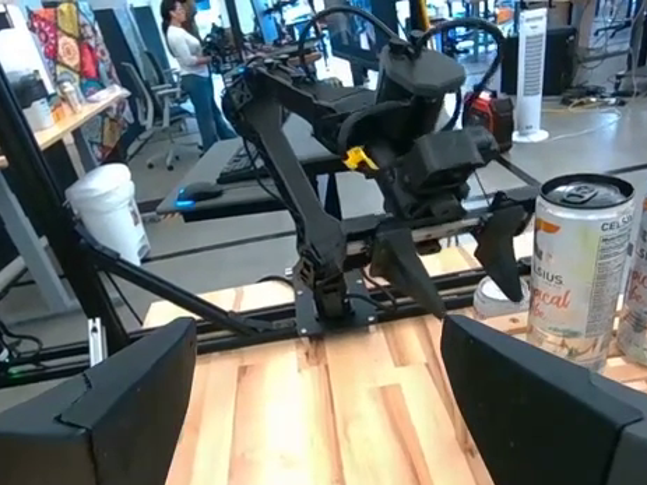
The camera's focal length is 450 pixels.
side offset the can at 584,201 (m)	right by 0.194
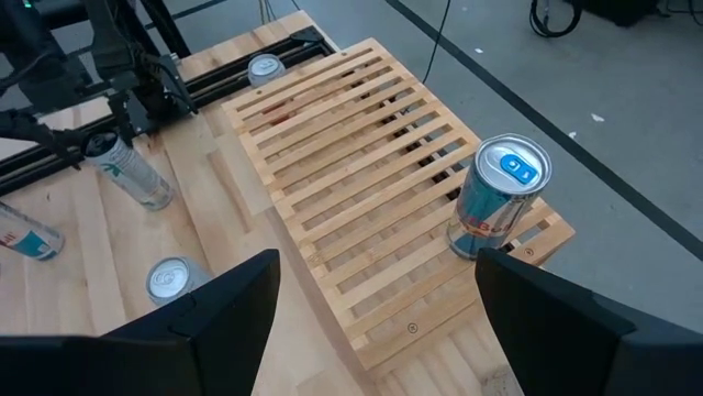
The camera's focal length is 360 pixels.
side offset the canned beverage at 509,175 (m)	right by 0.102
